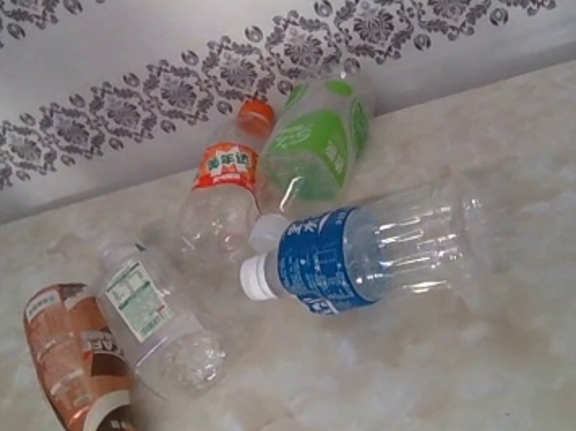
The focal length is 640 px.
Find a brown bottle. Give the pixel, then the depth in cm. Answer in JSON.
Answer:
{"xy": [83, 381], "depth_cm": 41.8}

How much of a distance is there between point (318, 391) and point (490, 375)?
0.103m

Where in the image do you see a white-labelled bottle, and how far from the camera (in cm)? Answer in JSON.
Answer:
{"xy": [156, 326], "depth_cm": 39.7}

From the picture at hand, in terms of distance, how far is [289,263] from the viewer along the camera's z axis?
38.7 centimetres

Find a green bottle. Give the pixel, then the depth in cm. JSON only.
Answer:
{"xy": [317, 138], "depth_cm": 45.2}

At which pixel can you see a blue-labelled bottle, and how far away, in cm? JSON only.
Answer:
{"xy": [359, 255], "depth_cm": 36.8}

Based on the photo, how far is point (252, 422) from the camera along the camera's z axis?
1.301 feet

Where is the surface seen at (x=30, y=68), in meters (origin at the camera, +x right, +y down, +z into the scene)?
(-0.220, -0.125, 0.549)

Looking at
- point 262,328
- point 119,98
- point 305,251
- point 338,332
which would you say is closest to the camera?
point 305,251

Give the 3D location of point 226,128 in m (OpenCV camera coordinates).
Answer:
(-0.048, -0.068, 0.504)

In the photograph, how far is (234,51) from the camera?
1.688ft

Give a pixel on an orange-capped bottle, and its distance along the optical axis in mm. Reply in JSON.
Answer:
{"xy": [226, 195], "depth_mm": 464}

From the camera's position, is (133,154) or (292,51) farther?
(133,154)

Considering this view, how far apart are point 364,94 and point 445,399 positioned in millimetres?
248

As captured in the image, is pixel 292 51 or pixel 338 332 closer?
pixel 338 332

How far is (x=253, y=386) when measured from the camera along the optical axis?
41.3 cm

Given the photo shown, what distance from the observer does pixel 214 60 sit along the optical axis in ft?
1.717

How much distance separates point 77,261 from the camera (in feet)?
1.938

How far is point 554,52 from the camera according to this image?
0.480m

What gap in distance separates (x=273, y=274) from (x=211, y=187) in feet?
0.312

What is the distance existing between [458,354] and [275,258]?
0.421ft

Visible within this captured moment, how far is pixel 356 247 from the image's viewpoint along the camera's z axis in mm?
369
